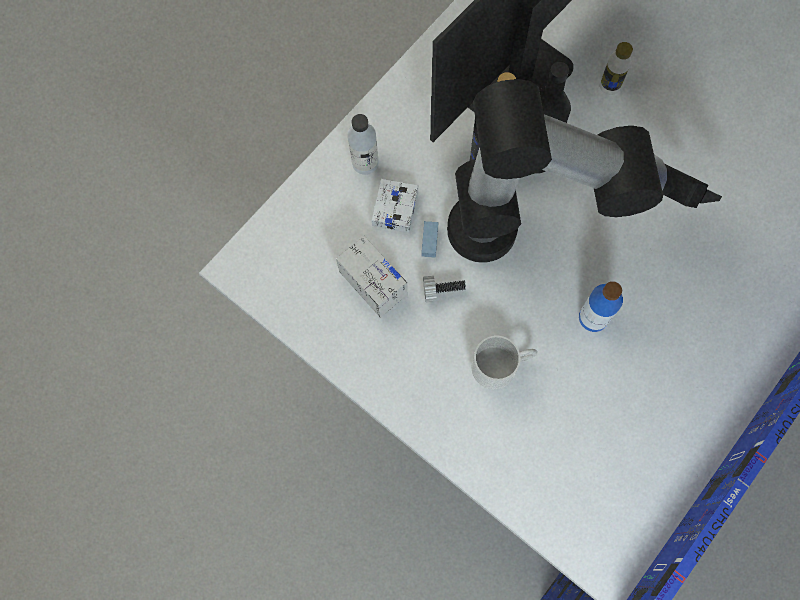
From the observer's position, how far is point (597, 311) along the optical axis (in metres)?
1.43

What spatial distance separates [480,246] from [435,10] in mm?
1506

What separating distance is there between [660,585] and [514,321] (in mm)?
516

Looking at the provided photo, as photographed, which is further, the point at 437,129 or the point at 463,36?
the point at 437,129

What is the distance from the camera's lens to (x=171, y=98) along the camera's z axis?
8.859 feet

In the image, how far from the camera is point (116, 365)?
7.973ft

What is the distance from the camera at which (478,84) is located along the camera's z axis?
1545 mm

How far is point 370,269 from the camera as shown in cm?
149.9

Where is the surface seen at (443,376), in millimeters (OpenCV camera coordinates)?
(79, 139, 1513)

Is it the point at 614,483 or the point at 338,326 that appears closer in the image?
the point at 614,483

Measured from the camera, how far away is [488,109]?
1206 mm

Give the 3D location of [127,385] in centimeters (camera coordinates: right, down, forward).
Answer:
(-79.0, 24.8, 241.1)

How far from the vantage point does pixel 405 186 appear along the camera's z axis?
1.60 metres

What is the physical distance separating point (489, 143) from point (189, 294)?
1516 mm

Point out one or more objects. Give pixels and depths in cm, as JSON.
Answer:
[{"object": "box", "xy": [372, 276], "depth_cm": 149.5}, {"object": "bottle", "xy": [601, 306], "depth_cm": 141.7}]

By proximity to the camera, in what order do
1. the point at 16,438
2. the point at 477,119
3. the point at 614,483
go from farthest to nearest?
the point at 16,438 → the point at 614,483 → the point at 477,119

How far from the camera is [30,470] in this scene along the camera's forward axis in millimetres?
2342

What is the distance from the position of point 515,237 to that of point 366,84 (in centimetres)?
132.2
